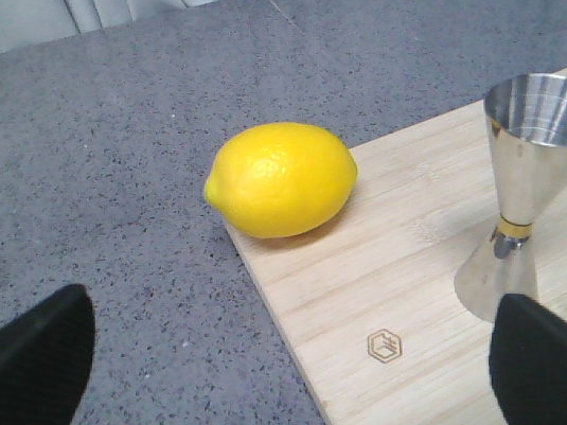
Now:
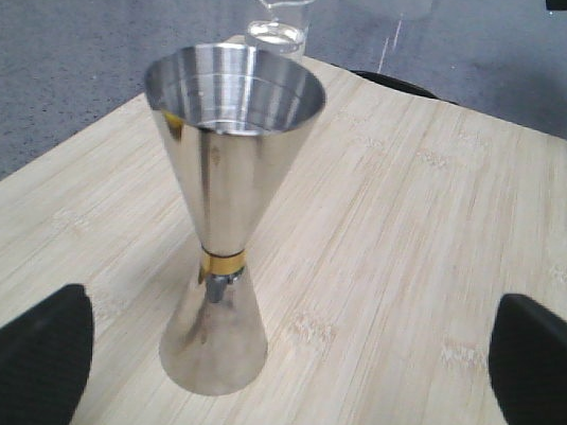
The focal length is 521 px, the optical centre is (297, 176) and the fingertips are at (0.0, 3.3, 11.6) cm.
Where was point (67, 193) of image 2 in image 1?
[431, 152]
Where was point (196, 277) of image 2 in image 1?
[491, 233]
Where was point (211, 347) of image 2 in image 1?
[488, 286]
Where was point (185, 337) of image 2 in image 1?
[474, 274]
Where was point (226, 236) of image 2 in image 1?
[517, 210]
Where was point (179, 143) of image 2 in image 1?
[497, 140]
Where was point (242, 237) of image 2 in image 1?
[530, 214]
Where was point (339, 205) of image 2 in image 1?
out of view
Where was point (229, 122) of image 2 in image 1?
[542, 130]
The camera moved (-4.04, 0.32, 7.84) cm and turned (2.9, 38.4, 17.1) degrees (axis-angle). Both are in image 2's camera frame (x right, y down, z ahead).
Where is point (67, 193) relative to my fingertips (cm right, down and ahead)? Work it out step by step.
In image 1: (431, 152)
Lens distortion: small
With the camera's turn undone = (431, 152) rotated by (-2.9, -38.4, -17.1) degrees = (61, 194)
Parallax in x = 61 - 67 = -6 px, too small to triangulate
Depth by eye ≈ 25.8 cm
Right of the camera = (x - centre x) · depth / focal length = (67 - 297) · 25.8 / 521 = -11.4 cm
Down from the camera = (y - centre y) · depth / focal length = (193 - 176) · 25.8 / 521 = 0.8 cm
Offset = (right, down, depth) - fingertips = (-11.4, 0.8, 25.8) - (0.0, 3.3, 11.6) = (-11.4, -2.5, 14.2) cm
Between the fingers? no
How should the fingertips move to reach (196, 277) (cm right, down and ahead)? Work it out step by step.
In image 1: (491, 233)
Lens distortion: small
With the camera's turn undone = (491, 233) rotated by (-2.9, -38.4, -17.1) degrees = (146, 253)
Parallax in x = 146 - 196 = -50 px
Pixels from centre = 146 - 297 = -151 px
Depth = (focal length · move right - pixels from centre · move ahead) / parallax = (521 · (-4.04) - (-151) · 7.84) / (-50) = (-2104.84 - (-1183.84)) / (-50) = -921 / (-50) = 18.4 cm
Right of the camera = (x - centre x) · depth / focal length = (196 - 297) · 18.4 / 521 = -3.6 cm
Down from the camera = (y - centre y) · depth / focal length = (277 - 176) · 18.4 / 521 = 3.6 cm
Offset = (right, down, depth) - fingertips = (-3.6, 3.6, 18.4) - (0.0, 3.3, 11.6) = (-3.6, 0.3, 6.8) cm
Between the fingers? no
